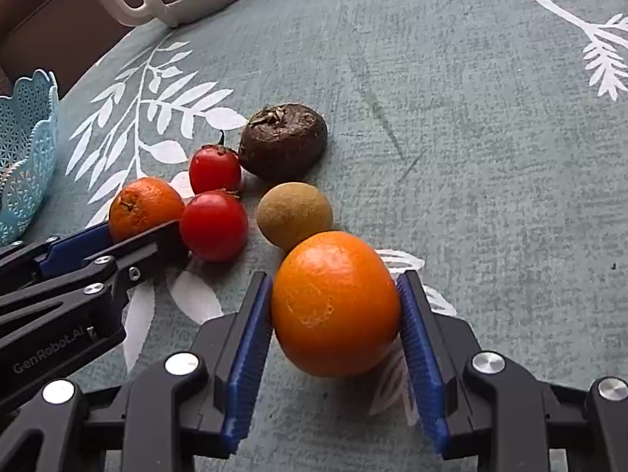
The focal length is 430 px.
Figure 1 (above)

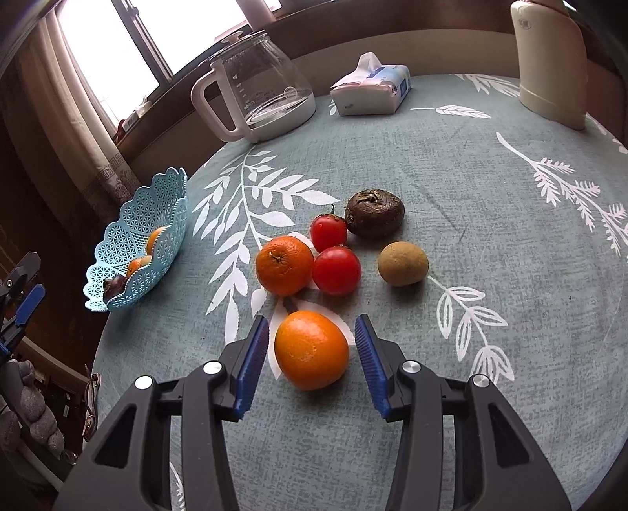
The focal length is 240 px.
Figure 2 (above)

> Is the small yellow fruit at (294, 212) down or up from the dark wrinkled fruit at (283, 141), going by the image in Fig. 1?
down
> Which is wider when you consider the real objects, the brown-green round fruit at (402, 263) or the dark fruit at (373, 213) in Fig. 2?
the dark fruit
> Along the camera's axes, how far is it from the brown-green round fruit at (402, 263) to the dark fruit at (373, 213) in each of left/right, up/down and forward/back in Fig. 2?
left: 8 millimetres, up: 32 millimetres and forward: 30 millimetres
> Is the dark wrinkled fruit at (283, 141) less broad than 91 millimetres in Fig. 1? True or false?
true
